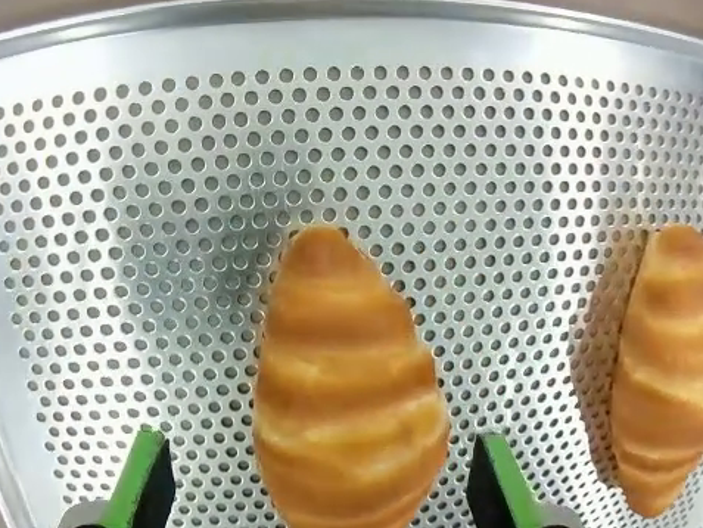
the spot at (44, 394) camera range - 7 inches
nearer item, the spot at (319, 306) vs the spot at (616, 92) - The spot at (319, 306)
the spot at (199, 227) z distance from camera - 7 inches
